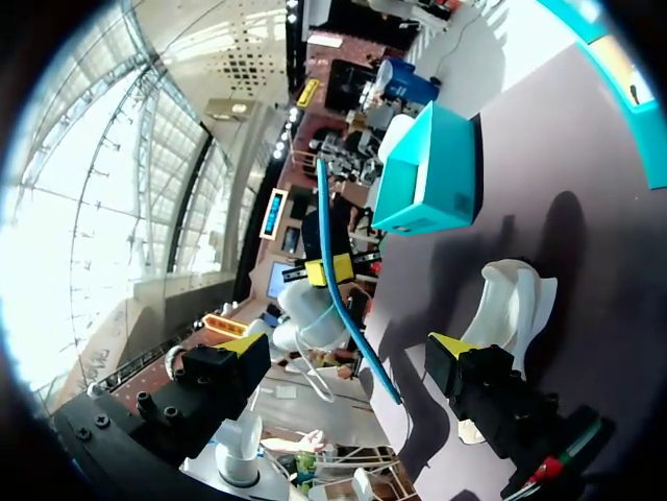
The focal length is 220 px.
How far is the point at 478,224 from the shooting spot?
0.414 meters

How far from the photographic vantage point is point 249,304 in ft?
22.158

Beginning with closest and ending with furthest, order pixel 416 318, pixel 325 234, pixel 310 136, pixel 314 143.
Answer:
1. pixel 325 234
2. pixel 416 318
3. pixel 314 143
4. pixel 310 136

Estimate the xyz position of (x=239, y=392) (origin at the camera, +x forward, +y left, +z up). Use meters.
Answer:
(0.072, 0.046, -0.058)

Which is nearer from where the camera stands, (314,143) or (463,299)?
(463,299)

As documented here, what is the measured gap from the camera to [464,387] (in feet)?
0.210

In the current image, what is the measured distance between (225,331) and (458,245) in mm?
5311

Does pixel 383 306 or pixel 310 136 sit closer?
pixel 383 306

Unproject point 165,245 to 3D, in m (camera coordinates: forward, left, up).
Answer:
(4.126, 4.622, 0.279)

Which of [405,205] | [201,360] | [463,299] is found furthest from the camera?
[405,205]

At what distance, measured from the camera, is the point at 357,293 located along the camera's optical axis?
8.762ft

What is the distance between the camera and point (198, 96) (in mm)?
3686

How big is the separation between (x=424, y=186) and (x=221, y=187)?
7.008 meters

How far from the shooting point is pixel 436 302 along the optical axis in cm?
51.8

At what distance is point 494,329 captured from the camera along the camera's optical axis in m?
0.266

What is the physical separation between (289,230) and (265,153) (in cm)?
270.0

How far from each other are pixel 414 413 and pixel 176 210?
20.695 ft

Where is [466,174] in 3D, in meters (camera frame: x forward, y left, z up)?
(0.433, -0.275, 0.190)

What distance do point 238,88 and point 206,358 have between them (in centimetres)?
722.5

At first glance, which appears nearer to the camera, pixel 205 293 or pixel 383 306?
pixel 383 306

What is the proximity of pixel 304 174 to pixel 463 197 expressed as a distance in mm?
7228

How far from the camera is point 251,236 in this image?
7083 mm

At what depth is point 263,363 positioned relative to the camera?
98mm
